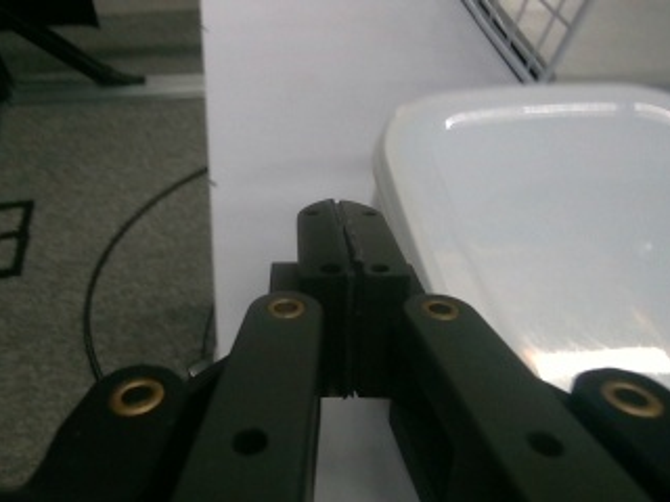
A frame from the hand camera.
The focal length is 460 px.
closer to viewer the spot at x=650, y=180 vs the spot at x=101, y=143: The spot at x=650, y=180
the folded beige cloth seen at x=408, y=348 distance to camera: Not in frame
est. distance the spot at x=557, y=197 to the spot at x=530, y=201: 0.5 inches
farther object (the white container seen at x=583, y=239 | the spot at x=155, y=442): The white container seen at x=583, y=239
